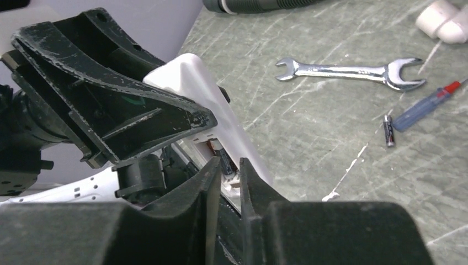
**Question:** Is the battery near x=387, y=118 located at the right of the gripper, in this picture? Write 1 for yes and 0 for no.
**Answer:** 1

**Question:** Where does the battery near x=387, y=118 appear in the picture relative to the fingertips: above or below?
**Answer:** The battery near x=387, y=118 appears above the fingertips in the picture.

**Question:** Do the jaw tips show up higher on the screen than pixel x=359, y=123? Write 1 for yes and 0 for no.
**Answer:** 0.

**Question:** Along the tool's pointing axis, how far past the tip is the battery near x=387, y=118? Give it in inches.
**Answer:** That'd be 5.5 inches.

